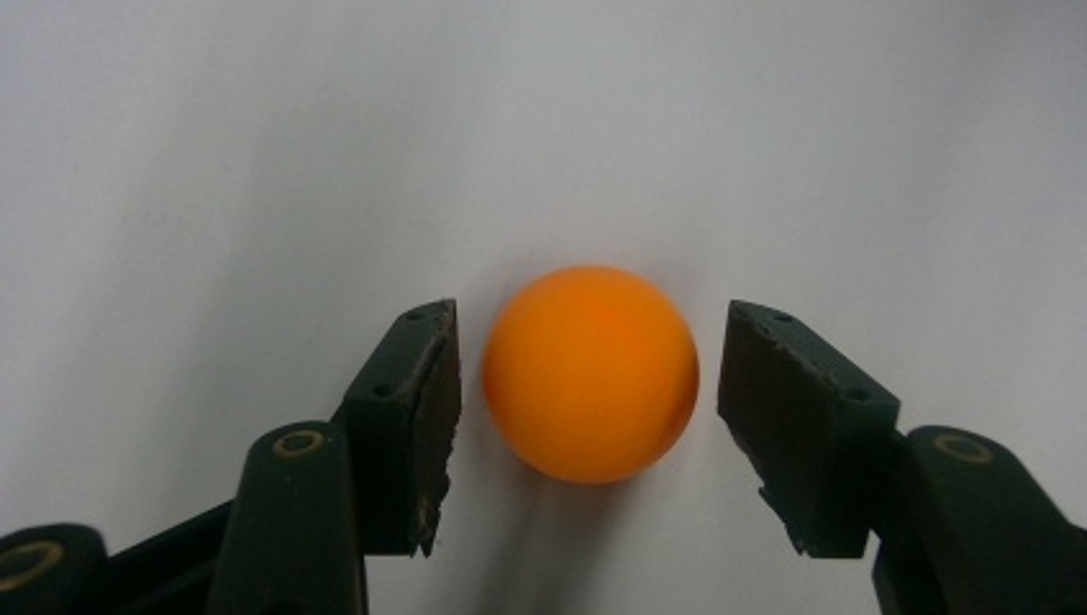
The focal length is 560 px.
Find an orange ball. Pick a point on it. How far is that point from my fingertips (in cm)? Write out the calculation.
Where the fingertips would meet: pixel (594, 339), depth ≈ 11.2 cm
Orange ball: pixel (590, 357), depth ≈ 7.5 cm
Forward = object depth - fingertip depth = 7.5 - 11.2 = -3.7 cm
Right of the fingertips ≈ -0.4 cm
Down from the fingertips ≈ 0.0 cm
Distance = sqrt(forward^2 + right^2 + down^2) = sqrt((-3.7)^2 + (-0.4)^2 + 0.0^2) = 3.7 cm
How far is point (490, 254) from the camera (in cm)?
12.5
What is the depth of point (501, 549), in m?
0.118
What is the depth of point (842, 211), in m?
0.129
